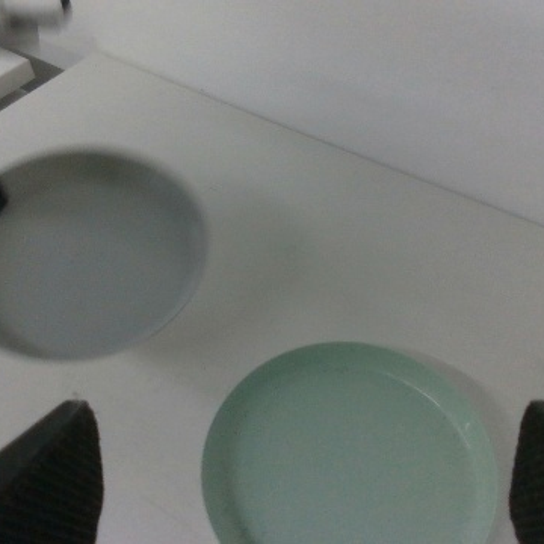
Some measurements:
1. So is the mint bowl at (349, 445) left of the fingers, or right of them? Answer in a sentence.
To line up with the mint bowl, the gripper must shift right.
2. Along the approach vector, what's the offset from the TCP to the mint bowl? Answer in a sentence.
The mint bowl lies ahead of the gripper tips, along the gripper axis, by 29.5 cm.
